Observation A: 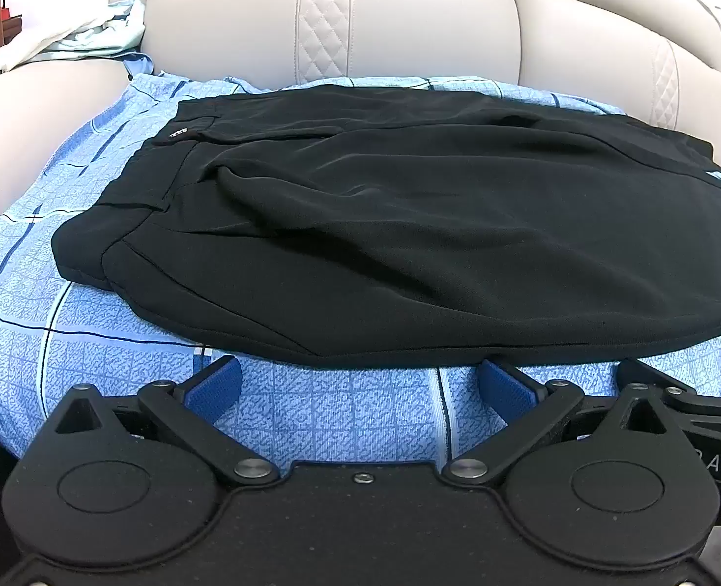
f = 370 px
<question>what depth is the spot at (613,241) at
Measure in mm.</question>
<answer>180 mm</answer>
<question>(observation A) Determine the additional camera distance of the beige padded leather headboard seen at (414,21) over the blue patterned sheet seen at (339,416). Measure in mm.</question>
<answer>316 mm</answer>
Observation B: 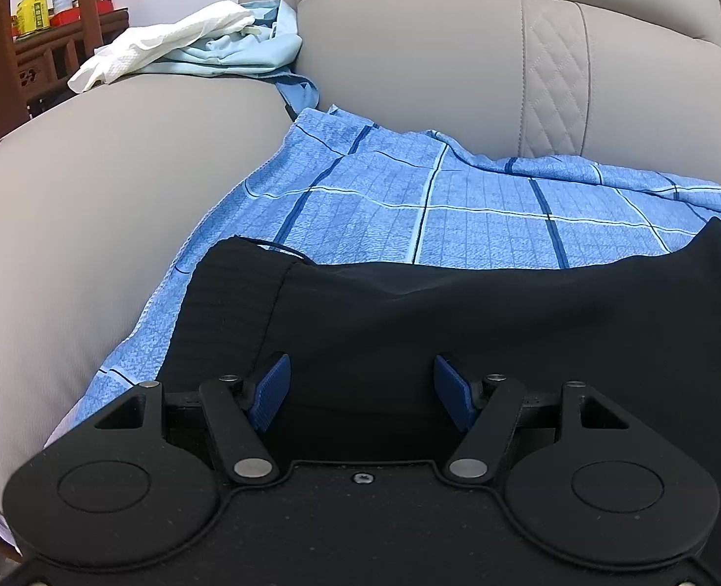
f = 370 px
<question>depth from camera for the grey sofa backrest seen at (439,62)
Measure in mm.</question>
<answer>371 mm</answer>
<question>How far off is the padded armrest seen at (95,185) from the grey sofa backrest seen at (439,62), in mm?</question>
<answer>390 mm</answer>
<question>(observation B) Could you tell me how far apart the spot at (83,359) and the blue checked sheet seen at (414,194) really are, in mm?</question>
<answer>295 mm</answer>
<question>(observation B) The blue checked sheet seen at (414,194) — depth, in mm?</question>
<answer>316 mm</answer>
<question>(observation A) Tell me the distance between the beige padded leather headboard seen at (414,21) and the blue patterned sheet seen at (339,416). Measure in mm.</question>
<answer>567 mm</answer>
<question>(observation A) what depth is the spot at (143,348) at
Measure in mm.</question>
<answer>149 mm</answer>
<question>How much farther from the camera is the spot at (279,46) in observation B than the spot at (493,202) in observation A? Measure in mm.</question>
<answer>208 mm</answer>
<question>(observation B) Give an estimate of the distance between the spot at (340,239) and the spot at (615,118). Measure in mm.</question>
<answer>365 mm</answer>
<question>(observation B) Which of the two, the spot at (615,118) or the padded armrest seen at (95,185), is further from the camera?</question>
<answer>The spot at (615,118)</answer>
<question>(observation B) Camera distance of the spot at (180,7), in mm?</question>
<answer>666 mm</answer>
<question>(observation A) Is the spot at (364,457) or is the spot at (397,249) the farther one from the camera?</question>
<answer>The spot at (397,249)</answer>
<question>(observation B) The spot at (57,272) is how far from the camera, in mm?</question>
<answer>184 mm</answer>
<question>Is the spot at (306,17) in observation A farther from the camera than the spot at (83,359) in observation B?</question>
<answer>Yes</answer>
